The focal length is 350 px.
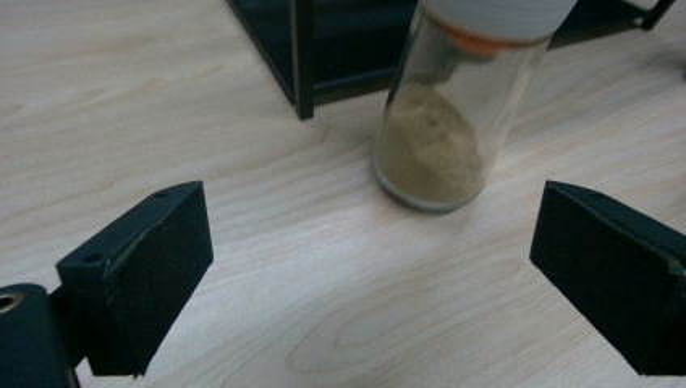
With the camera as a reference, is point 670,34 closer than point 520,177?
No

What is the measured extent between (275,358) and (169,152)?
134 millimetres

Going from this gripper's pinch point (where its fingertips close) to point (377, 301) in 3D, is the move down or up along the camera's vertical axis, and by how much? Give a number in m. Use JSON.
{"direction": "down", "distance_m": 0.046}

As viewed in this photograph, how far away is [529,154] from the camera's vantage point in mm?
227

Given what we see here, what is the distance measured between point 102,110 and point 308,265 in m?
0.17

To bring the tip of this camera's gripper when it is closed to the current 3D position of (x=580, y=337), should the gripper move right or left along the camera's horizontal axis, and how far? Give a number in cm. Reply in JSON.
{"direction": "right", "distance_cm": 9.4}

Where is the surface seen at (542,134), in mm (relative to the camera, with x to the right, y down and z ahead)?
(138, -41, 242)

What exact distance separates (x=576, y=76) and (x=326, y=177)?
0.25m

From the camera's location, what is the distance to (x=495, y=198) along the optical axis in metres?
0.20

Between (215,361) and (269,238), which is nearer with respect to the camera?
(215,361)

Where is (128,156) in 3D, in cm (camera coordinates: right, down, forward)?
(-12.3, -2.2, 20.0)

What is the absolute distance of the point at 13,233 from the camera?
0.535ft

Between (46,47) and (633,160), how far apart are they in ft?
1.42

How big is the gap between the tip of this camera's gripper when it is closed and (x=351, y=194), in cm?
8.2

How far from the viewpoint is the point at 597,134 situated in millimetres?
247

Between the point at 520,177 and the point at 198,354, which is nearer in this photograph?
the point at 198,354

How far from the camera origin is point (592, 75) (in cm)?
30.3

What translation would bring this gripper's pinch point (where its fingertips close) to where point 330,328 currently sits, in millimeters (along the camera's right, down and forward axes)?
(-15, 54, 35)

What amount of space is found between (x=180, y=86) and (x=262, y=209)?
0.13 metres

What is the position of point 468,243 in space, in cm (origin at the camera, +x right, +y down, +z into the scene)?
(6.5, 2.5, 18.1)

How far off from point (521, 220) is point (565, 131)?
100mm

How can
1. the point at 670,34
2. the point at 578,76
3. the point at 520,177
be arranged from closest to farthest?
1. the point at 520,177
2. the point at 578,76
3. the point at 670,34

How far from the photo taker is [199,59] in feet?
0.89

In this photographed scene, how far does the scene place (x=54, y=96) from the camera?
9.08 inches

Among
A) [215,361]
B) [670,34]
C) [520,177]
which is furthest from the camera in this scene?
[670,34]

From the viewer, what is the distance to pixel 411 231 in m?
0.18

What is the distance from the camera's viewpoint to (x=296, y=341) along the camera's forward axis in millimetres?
142
